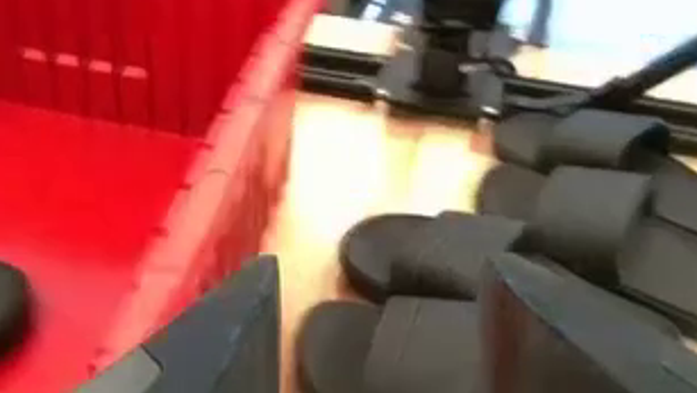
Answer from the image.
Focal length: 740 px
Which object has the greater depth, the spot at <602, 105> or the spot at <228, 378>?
The spot at <602, 105> lies farther out.
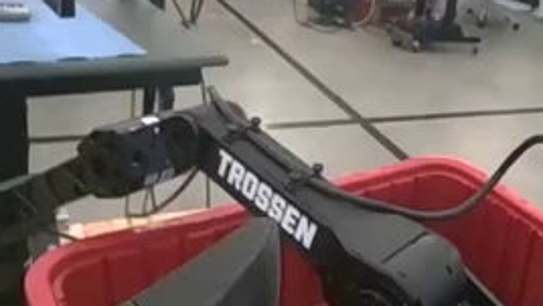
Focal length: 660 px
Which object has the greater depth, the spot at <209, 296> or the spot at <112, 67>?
The spot at <112, 67> lies farther out.
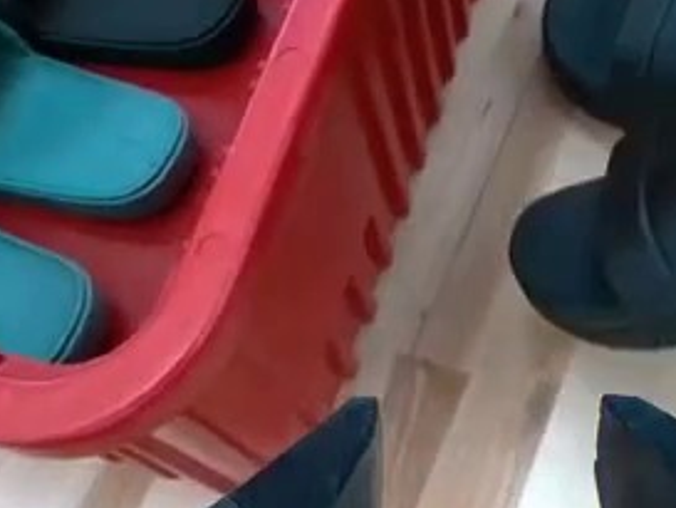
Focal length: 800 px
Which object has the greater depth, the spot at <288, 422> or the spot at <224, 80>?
The spot at <224, 80> lies farther out.
